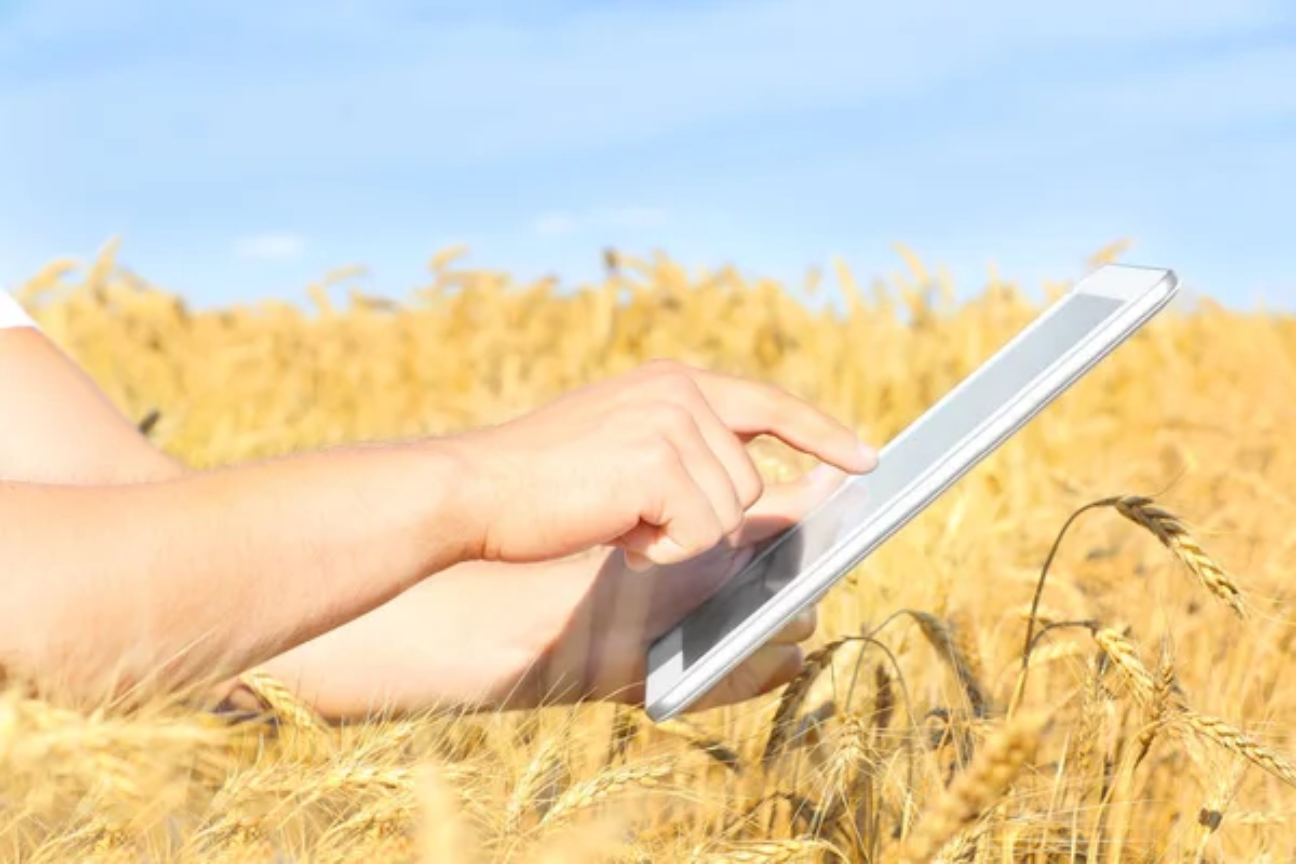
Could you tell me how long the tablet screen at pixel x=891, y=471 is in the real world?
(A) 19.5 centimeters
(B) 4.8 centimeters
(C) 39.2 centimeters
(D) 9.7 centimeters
A
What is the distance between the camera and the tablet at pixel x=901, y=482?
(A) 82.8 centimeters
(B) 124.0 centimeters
A
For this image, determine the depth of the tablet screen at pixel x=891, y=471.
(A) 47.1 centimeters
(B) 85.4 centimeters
B
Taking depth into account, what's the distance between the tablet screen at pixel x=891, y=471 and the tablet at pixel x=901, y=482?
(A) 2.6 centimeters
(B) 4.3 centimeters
A
